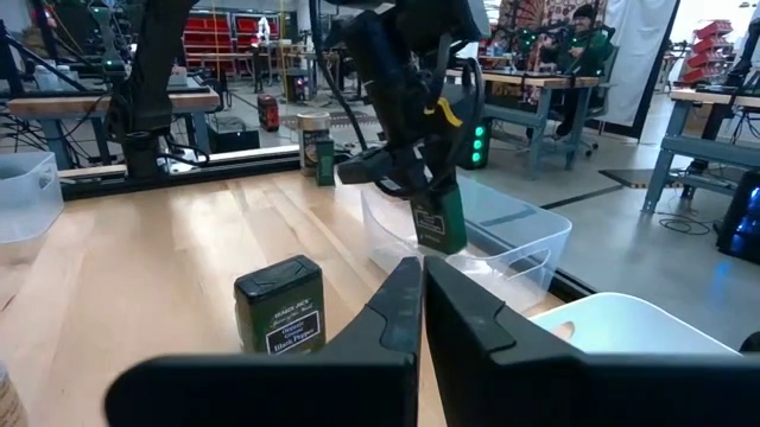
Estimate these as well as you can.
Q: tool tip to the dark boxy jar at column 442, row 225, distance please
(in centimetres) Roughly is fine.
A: Something like 34 cm.
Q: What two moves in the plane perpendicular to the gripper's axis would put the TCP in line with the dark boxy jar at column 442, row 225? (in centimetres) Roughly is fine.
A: Shift 6 cm right and 11 cm down.
